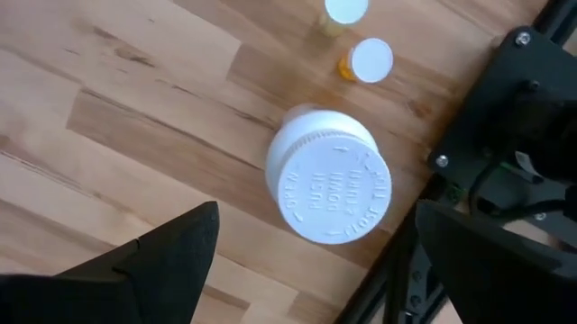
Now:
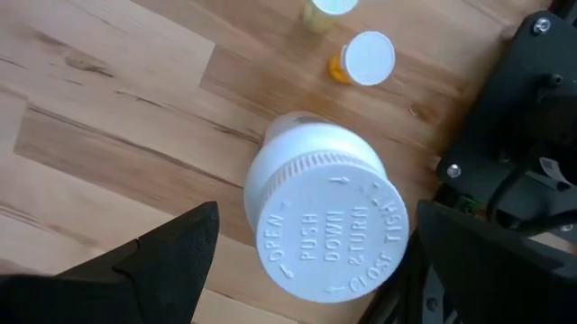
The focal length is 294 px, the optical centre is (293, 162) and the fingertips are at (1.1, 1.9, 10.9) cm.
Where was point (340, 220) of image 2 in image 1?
[340, 179]
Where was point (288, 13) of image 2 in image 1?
[306, 20]
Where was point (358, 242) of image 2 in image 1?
[352, 197]
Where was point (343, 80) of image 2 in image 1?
[349, 78]
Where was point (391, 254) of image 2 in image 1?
[377, 208]
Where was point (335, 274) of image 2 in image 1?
[334, 221]
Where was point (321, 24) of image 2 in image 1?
[333, 30]
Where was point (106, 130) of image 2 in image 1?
[145, 113]
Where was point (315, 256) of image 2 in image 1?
[320, 206]
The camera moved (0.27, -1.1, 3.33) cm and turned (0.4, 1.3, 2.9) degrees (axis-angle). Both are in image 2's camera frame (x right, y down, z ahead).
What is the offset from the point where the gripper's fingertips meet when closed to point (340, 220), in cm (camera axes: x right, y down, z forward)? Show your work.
Match in image 1: (340, 179)
Lens distortion: small
Corrected for the turn = (340, 179) rotated by (-0.4, -1.3, -2.9) degrees = (334, 179)
Parallax in y = 179 - 220 = -41 px
Pixels from centre = 179 - 162 = 17 px
Depth = (focal length * move down - pixels from centre * move ahead) / parallax = (294 * (-1.1) - 17 * 3.33) / (-41) = (-323.4 - 56.61) / (-41) = -380.01 / (-41) = 9.3 cm
Right of the camera = (x - centre x) * depth / focal length = (340 - 293) * 9.3 / 294 = 1.5 cm
Down from the camera = (y - centre y) * depth / focal length = (220 - 162) * 9.3 / 294 = 1.8 cm
Offset = (right, down, depth) - fingertips = (1.5, 1.8, 9.3) - (1.1, 1.9, 10.9) = (0.4, -0.1, -1.6) cm
Between the fingers? yes
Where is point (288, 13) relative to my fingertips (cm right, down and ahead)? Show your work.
Match in image 1: (306, 20)
Lens distortion: small
Corrected for the turn = (306, 20) rotated by (-0.4, -1.3, -2.9) degrees = (292, 22)
Parallax in y = 22 - 13 = 9 px, too small to triangulate
Estimated depth: about 18.8 cm
Right of the camera = (x - centre x) * depth / focal length = (288 - 293) * 18.8 / 294 = -0.3 cm
Down from the camera = (y - centre y) * depth / focal length = (13 - 162) * 18.8 / 294 = -9.5 cm
Offset = (right, down, depth) - fingertips = (-0.3, -9.5, 18.8) - (1.1, 1.9, 10.9) = (-1.4, -11.4, 7.9) cm
Between the fingers? no
